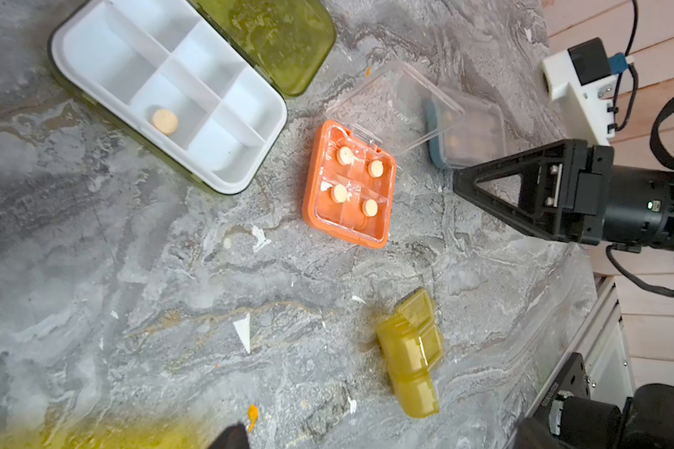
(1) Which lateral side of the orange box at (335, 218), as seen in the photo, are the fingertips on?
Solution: right
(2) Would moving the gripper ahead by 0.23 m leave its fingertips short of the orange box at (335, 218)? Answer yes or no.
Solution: no
